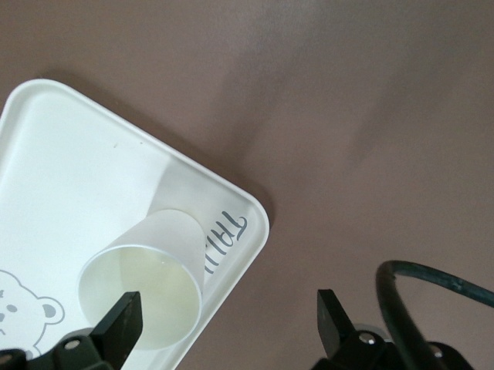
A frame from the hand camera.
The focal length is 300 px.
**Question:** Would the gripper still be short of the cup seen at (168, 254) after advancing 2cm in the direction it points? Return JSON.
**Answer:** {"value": false}

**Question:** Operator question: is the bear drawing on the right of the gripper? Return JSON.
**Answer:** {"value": false}

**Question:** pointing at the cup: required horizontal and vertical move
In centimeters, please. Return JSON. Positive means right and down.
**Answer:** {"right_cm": -3.5, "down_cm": -2.0}

